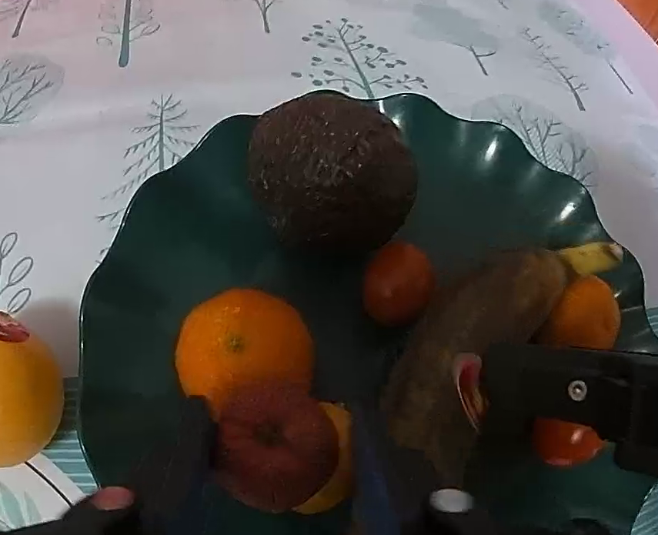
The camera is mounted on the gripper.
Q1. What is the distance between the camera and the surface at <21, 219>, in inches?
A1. approx. 7.4 inches

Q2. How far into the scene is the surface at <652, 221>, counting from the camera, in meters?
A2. approx. 0.252 meters

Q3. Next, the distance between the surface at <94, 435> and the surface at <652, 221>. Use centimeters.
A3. approx. 32.0 centimeters

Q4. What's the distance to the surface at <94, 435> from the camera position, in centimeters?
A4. approx. 12.9 centimeters

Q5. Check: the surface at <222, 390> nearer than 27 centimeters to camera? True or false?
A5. true

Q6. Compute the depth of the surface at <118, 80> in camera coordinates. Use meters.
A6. approx. 0.236 meters

